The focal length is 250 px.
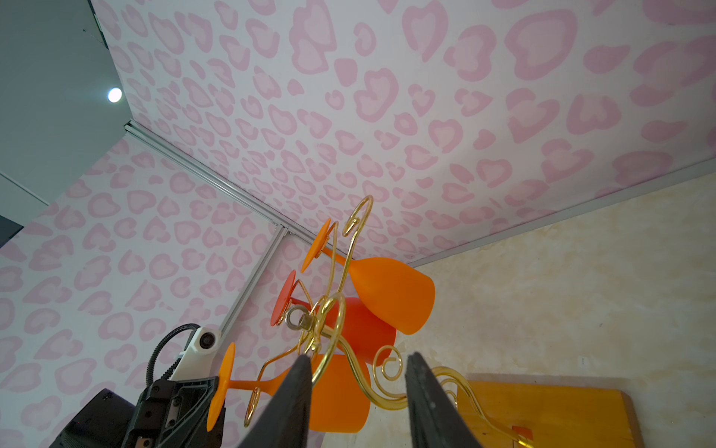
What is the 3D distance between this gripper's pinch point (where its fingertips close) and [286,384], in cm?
2.7

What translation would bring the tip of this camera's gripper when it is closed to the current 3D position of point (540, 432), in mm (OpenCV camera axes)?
(219, 177, 200)

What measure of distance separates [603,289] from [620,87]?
0.773 feet

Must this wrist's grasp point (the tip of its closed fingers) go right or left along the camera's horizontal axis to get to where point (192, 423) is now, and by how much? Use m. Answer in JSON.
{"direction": "left", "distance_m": 0.181}

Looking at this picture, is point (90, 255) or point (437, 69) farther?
point (90, 255)

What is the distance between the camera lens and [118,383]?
63.4 centimetres

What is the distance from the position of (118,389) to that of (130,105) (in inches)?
28.72

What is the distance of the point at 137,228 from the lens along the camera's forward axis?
0.742m

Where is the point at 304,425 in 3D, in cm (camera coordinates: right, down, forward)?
(-1.7, 6.2, 8.2)

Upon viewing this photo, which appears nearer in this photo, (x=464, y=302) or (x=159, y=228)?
(x=464, y=302)

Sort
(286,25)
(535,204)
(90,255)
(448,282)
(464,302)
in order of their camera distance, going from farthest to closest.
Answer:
(90,255) > (448,282) > (464,302) > (535,204) > (286,25)

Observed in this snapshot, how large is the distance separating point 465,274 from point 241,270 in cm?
68.2

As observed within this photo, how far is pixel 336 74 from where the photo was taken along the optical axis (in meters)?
0.433

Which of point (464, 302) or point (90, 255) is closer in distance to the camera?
point (464, 302)

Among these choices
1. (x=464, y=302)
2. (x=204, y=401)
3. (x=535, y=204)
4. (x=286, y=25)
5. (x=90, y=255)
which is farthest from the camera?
(x=90, y=255)

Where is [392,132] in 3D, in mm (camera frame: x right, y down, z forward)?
(70, -164, 475)

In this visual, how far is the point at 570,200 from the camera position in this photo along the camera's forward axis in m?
0.435

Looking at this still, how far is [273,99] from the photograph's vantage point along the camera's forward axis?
53.1 centimetres

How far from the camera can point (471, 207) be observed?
1.760 ft

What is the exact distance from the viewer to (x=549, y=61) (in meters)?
0.307

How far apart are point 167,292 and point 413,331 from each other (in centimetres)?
74.5

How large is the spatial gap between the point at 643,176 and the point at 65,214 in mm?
1252

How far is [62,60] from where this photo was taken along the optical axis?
1533 millimetres

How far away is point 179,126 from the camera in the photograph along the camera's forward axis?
73.0 centimetres

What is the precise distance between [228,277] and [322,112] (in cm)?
58.8

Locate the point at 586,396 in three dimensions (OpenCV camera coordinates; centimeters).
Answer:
(25.6, 17.7, 27.7)

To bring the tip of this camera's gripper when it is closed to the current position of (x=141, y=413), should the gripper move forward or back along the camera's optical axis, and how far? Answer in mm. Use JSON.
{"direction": "forward", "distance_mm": 194}
